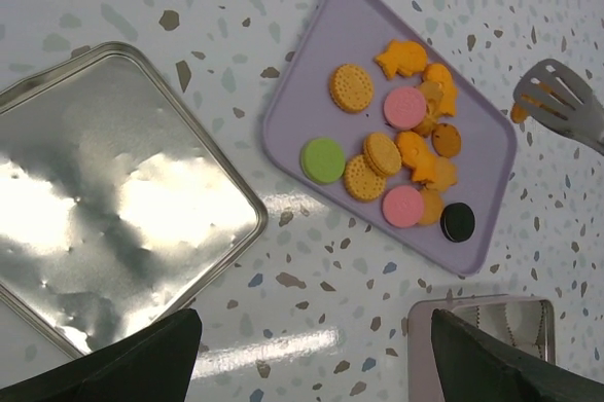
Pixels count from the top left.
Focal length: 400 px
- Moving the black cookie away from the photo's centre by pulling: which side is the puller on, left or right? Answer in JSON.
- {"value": "right"}
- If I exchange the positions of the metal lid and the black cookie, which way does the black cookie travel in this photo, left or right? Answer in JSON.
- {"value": "left"}
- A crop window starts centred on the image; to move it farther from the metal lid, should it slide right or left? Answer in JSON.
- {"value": "right"}
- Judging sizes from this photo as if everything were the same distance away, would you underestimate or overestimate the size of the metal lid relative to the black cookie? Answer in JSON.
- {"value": "overestimate"}
